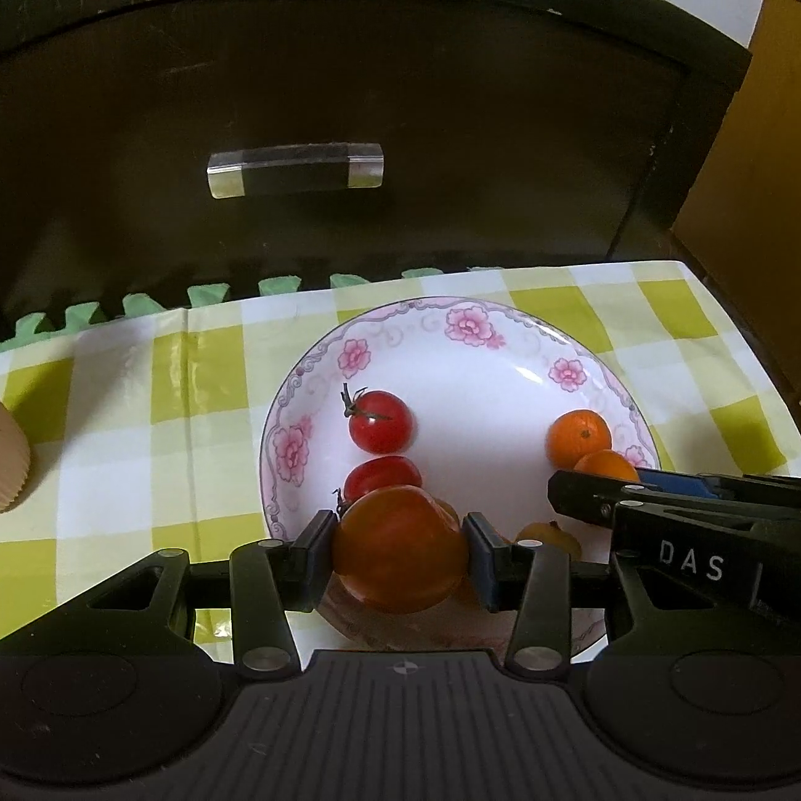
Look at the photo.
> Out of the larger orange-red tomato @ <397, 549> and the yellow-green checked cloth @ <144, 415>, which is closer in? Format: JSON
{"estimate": "larger orange-red tomato"}
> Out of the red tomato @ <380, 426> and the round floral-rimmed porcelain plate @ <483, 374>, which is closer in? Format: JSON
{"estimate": "red tomato"}
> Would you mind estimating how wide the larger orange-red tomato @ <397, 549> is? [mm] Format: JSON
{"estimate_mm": 39}
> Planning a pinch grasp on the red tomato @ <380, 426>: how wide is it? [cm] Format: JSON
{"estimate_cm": 3.0}
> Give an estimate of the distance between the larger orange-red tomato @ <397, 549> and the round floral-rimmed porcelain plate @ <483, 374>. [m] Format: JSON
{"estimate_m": 0.139}
